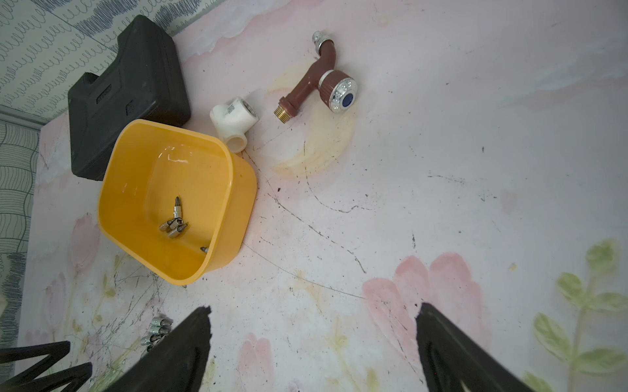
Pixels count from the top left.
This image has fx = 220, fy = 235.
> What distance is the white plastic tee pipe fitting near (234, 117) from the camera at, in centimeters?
29 cm
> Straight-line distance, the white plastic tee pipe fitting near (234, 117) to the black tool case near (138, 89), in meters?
0.18 m
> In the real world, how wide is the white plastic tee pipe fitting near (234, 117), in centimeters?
6 cm
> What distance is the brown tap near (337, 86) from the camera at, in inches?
9 in
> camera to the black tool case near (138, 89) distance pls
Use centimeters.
33 cm
